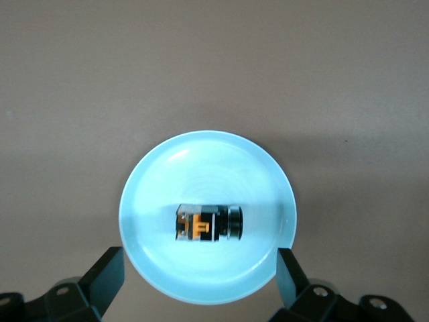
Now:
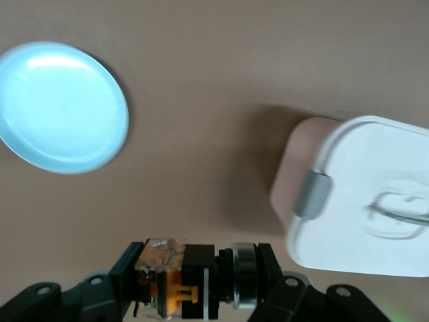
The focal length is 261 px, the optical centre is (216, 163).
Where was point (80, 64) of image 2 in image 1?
[229, 151]
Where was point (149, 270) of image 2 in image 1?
moved
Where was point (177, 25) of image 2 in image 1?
[349, 80]
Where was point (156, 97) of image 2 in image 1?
[327, 180]
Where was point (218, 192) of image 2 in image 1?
out of view
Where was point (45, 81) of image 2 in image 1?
[186, 179]
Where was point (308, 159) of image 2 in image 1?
out of view
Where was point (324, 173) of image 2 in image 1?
out of view
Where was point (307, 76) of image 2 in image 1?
out of view
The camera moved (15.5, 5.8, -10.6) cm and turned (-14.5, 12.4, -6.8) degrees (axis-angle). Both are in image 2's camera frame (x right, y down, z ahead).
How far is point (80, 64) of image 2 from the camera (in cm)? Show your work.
Match in image 1: (229, 151)
Lens distortion: small
With the camera's turn undone = (229, 151) rotated by (14.5, -12.4, 6.8) degrees = (177, 80)
Disparity in x = 177 - 80 = 97 px
Pixels from centre = 177 - 216 = -39 px
Depth = (focal length * move right - pixels from centre * move ahead) / disparity = (261 * 15.5 - (-39) * (-10.6)) / 97 = (4045.5 - 413.4) / 97 = 3632.1 / 97 = 37.4 cm
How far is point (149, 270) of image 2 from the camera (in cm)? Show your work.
Match in image 1: it moved, so can't triangulate
Estimated depth: about 12.7 cm
